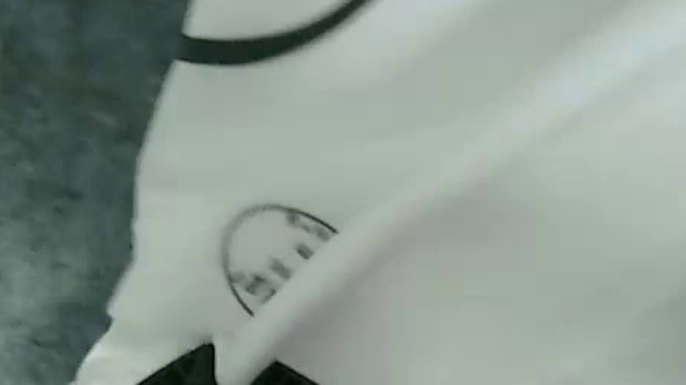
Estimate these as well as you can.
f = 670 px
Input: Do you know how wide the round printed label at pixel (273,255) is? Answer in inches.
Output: About 0.9 inches.
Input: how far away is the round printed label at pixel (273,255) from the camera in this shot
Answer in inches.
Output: About 5.8 inches.
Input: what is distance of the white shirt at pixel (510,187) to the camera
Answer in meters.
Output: About 0.140 meters.
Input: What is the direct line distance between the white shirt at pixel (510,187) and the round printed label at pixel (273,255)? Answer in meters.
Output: About 0.052 meters.
